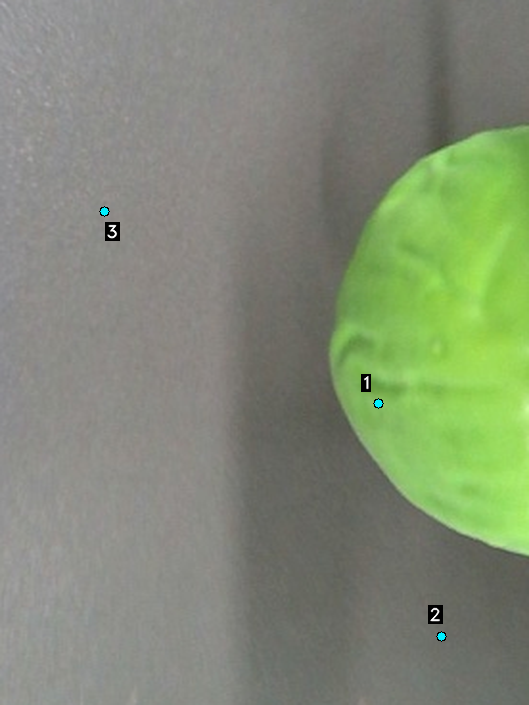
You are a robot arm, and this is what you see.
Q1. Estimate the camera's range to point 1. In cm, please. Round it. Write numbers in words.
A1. eleven centimetres

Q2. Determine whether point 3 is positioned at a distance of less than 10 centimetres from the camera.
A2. no

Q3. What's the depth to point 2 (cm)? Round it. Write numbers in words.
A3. twenty-one centimetres

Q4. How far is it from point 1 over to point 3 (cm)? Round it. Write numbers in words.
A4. ten centimetres

